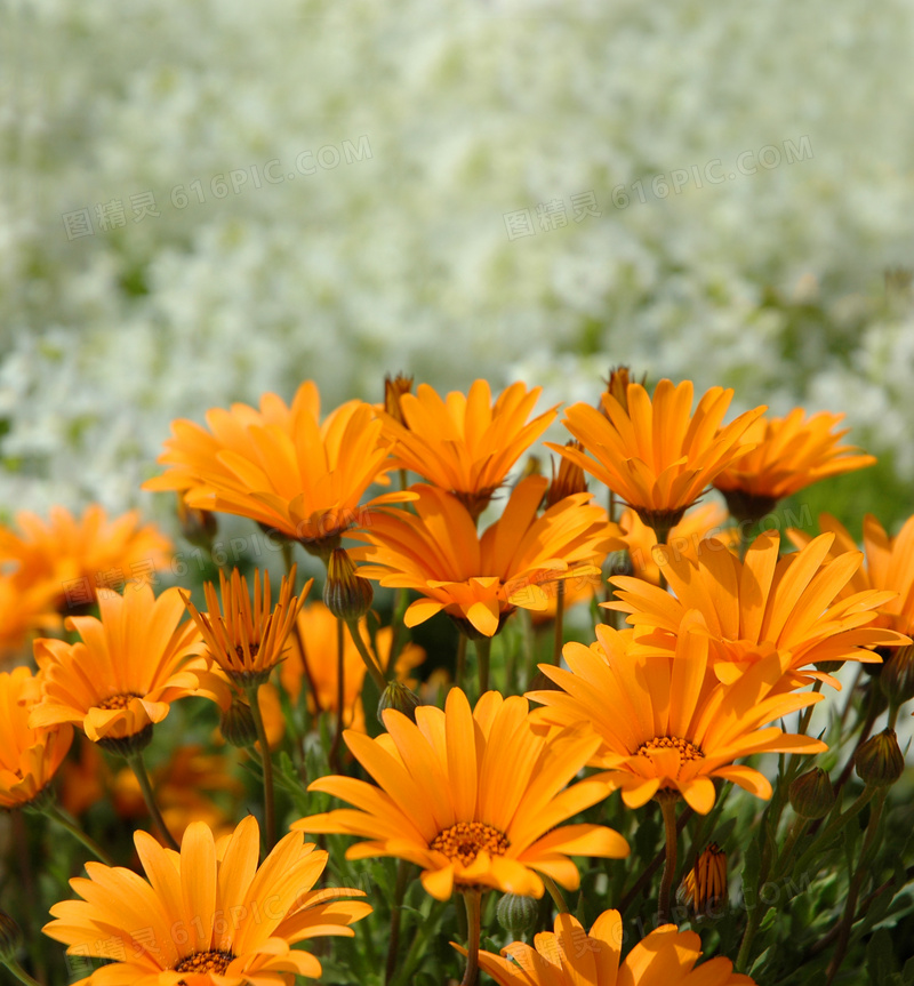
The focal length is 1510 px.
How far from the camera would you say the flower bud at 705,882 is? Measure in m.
The range from the camera to the flower bud at 705,882 is 0.320 meters.
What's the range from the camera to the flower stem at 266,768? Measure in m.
The scene depth at the flower stem at 266,768 is 0.343 meters.
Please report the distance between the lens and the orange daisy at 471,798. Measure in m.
The camera is separated from the orange daisy at 471,798 by 0.314 meters.
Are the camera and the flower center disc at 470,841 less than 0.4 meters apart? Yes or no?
yes
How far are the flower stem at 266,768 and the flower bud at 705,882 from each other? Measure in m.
Between the flower stem at 266,768 and the flower bud at 705,882, the distance is 0.101 meters.
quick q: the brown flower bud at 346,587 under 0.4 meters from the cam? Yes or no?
yes
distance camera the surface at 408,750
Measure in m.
Measured from the camera, the surface at 408,750 is 0.312 meters away.
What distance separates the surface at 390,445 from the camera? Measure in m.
The surface at 390,445 lies at roughly 0.349 meters from the camera.
